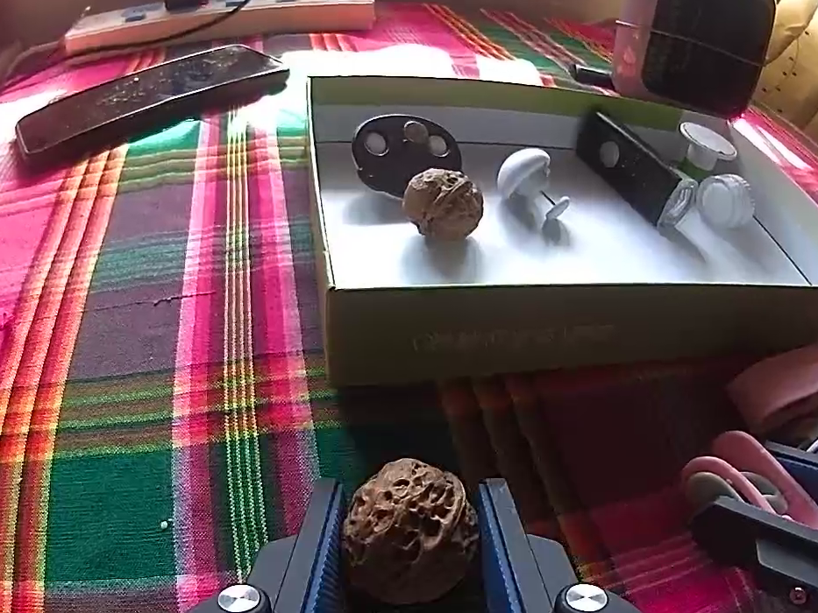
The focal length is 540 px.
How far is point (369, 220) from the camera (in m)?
0.199
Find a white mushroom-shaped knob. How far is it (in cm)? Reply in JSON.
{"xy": [522, 172], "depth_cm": 20.3}
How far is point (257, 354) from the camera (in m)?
0.156
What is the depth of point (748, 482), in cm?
12.4
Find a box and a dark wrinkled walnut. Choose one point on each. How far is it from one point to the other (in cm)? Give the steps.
Box: at (606, 287), depth ≈ 13.5 cm
Dark wrinkled walnut: at (410, 524), depth ≈ 10.1 cm
Offset in the image plane ≈ 7.2 cm
Depth offset = 13.5 - 10.1 = 3.4 cm
Straight-line distance = √(offset in the image plane² + depth offset²) = √(7.2² + 3.4²) = 8.0 cm
